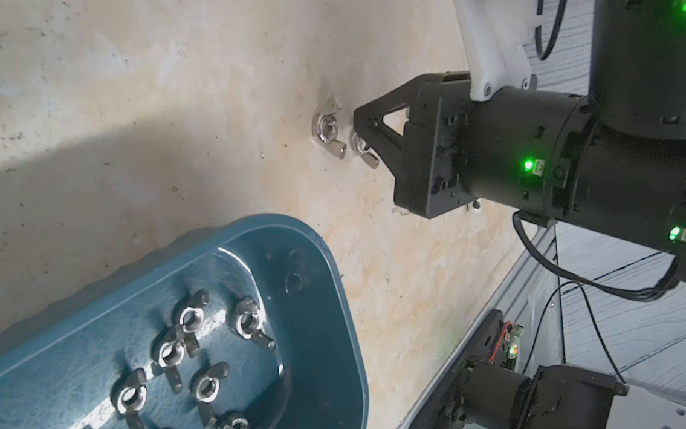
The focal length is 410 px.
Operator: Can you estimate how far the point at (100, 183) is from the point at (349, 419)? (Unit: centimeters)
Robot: 18.2
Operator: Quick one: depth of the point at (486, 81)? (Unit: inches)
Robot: 8.3
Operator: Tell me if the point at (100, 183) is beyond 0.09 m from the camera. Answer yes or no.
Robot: yes
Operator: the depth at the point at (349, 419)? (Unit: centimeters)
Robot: 23.8
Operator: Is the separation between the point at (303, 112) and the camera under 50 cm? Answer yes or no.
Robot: yes
